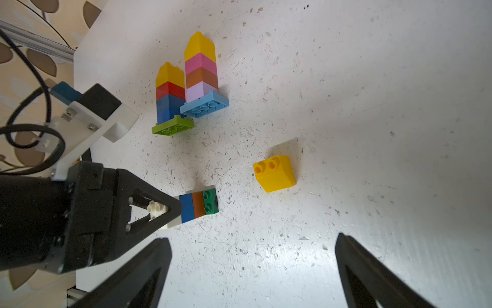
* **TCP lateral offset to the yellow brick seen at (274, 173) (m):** 0.024 to the right
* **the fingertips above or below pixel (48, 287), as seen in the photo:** above
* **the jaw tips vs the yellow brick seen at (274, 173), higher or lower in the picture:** lower
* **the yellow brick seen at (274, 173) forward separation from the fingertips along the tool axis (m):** 0.082
